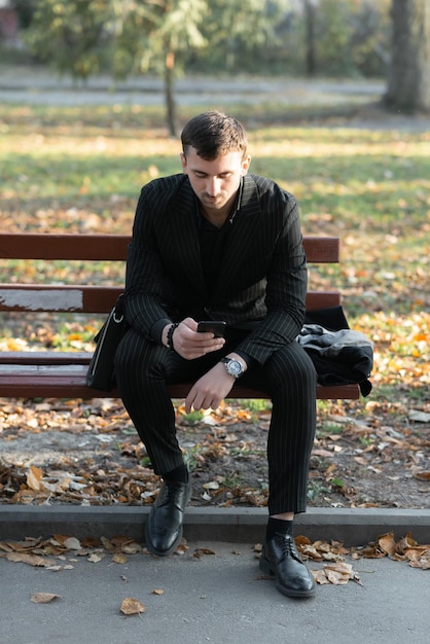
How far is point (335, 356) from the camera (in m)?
6.868
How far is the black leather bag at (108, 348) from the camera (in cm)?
687.5
